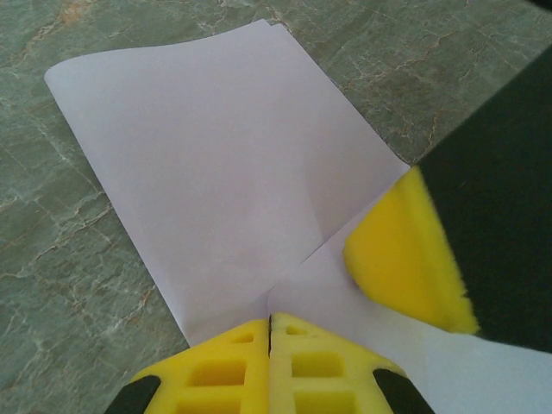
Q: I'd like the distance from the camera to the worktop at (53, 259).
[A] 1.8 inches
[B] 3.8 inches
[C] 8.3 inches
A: [B]
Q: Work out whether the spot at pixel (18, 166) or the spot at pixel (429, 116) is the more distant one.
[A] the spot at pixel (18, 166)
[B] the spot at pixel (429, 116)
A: [B]
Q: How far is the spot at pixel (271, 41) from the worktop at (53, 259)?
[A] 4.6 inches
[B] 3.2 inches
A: [A]
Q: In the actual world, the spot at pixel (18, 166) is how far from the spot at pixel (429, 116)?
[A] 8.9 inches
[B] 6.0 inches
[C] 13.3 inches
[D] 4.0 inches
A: [B]
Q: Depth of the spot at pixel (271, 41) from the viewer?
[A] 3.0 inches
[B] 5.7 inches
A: [B]
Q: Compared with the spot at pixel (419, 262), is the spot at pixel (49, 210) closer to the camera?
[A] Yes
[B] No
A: [B]
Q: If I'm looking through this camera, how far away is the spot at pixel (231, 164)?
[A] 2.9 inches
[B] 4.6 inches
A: [B]
